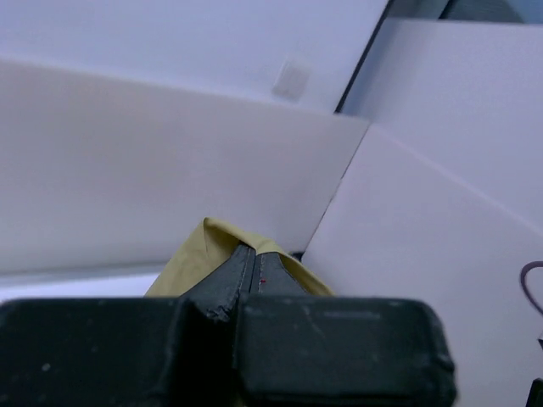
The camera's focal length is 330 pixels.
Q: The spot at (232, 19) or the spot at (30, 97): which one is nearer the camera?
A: the spot at (30, 97)
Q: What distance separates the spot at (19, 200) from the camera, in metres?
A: roughly 0.687 m
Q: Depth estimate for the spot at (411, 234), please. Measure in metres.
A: roughly 0.945 m
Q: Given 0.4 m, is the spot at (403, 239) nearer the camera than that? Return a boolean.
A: false
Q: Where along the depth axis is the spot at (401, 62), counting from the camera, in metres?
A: roughly 0.972 m
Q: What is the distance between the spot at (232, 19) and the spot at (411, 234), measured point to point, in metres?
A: roughly 0.722 m
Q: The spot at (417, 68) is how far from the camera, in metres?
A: roughly 0.934 m
